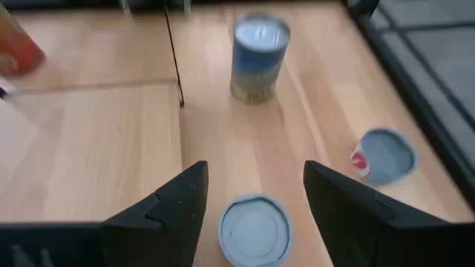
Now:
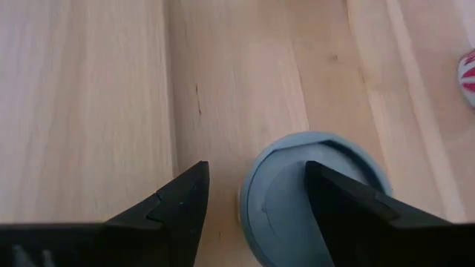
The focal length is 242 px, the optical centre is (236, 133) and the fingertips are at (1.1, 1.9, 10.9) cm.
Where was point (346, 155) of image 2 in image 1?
[275, 208]
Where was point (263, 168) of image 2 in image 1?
[230, 213]
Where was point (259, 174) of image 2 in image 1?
[227, 216]
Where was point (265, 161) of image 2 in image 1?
[230, 209]
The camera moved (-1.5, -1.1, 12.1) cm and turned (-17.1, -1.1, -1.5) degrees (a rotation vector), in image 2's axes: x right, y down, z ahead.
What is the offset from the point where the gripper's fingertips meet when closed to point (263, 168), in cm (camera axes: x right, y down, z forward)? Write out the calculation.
Same point in image 1: (230, 213)
Lens distortion: small
Without the rotation = (230, 213) rotated by (17.1, 1.1, 1.5) degrees = (234, 138)
Shift in y = 138 - 168 = -30 px
Pixels from centre = 138 - 133 = 5 px
Depth = (focal length * move down - pixels from centre * move ahead) / shift = (242 * (-1.1) - 5 * 12.1) / (-30) = (-266.2 - 60.5) / (-30) = -326.7 / (-30) = 10.9 cm
Right of the camera = (x - centre x) * depth / focal length = (263 - 236) * 10.9 / 242 = 1.2 cm
Down from the camera = (y - centre y) * depth / focal length = (168 - 133) * 10.9 / 242 = 1.6 cm
Offset = (right, down, depth) - fingertips = (1.2, 1.6, 10.9) - (1.1, 1.9, 10.9) = (0.1, -0.3, 0.0) cm
Between the fingers? yes
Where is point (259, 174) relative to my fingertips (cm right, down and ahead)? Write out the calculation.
Same point in image 1: (227, 216)
Lens distortion: small
Without the rotation = (227, 216) rotated by (17.1, 1.1, 1.5) degrees = (231, 141)
Shift in y = 141 - 174 = -33 px
Pixels from centre = 141 - 133 = 8 px
Depth = (focal length * move down - pixels from centre * move ahead) / shift = (242 * (-1.1) - 8 * 12.1) / (-33) = (-266.2 - 96.8) / (-33) = -363 / (-33) = 11.0 cm
Right of the camera = (x - centre x) * depth / focal length = (259 - 236) * 11.0 / 242 = 1.0 cm
Down from the camera = (y - centre y) * depth / focal length = (174 - 133) * 11.0 / 242 = 1.9 cm
Offset = (right, down, depth) - fingertips = (1.0, 1.9, 11.0) - (1.1, 1.9, 10.9) = (-0.1, 0.0, 0.1) cm
Between the fingers? yes
